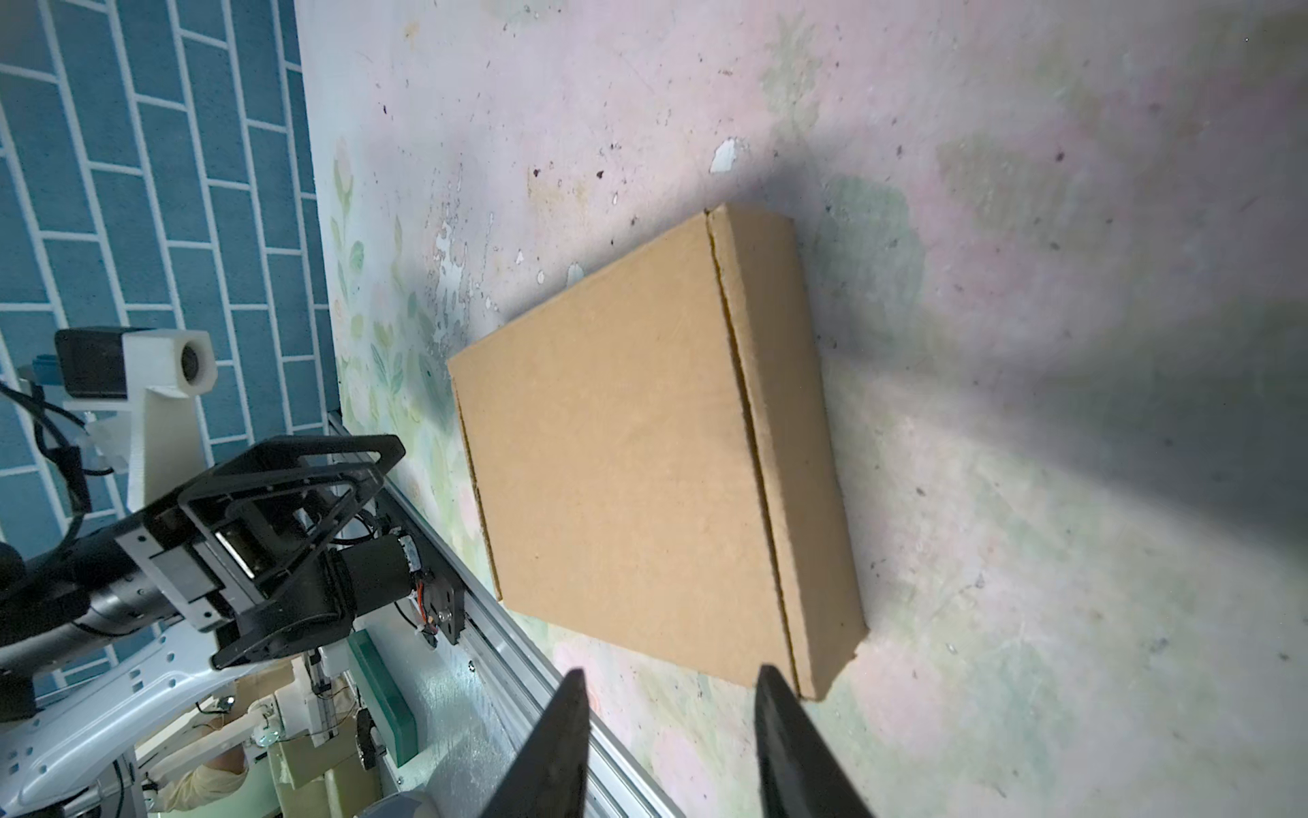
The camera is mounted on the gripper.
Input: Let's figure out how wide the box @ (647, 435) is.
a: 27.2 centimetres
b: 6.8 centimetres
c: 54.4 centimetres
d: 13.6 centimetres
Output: d
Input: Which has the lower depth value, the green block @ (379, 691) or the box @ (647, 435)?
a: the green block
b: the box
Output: b
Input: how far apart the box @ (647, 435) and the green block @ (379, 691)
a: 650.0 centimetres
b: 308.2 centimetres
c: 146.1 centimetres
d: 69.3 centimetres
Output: d
